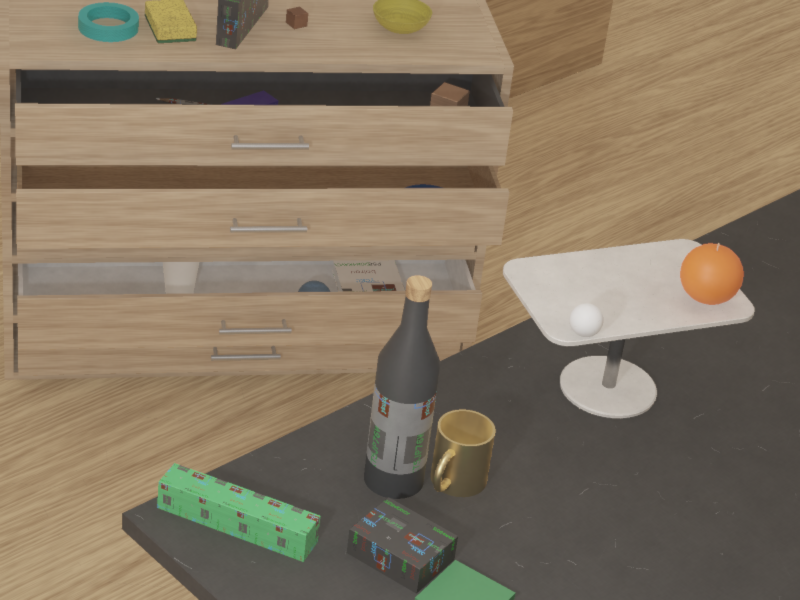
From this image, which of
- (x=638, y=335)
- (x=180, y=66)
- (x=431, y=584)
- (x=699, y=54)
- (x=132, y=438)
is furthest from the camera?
(x=699, y=54)

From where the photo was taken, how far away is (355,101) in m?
3.585

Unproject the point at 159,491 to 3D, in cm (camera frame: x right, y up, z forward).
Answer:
(-29.0, -23.1, 235.2)

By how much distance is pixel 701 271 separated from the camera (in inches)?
98.69

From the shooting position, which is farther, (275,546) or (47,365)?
(47,365)

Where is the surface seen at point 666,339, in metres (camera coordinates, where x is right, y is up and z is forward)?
(0.378, -0.056, 2.770)

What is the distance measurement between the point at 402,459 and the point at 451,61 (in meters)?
1.249

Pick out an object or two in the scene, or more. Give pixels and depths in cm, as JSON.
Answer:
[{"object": "box", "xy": [238, 512], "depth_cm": 231.7}]

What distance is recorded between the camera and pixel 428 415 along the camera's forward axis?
2370 millimetres

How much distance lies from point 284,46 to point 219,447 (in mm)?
746

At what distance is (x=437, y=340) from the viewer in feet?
12.061

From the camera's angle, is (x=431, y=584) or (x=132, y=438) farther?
(x=132, y=438)

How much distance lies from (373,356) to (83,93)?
2.504 feet

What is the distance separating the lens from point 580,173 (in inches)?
178.99

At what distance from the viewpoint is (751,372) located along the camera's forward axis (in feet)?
8.942

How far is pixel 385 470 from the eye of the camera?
240.5 cm

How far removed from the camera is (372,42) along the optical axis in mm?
3501

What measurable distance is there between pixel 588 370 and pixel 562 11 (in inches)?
88.67
